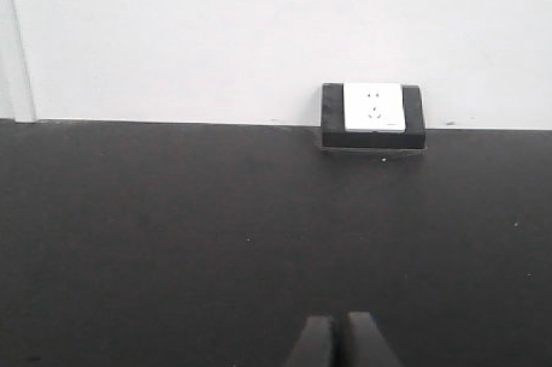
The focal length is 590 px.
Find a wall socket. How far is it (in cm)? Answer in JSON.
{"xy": [373, 105], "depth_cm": 84.4}
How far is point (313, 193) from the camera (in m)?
0.704
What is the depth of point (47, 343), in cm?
45.7
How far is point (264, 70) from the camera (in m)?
0.865
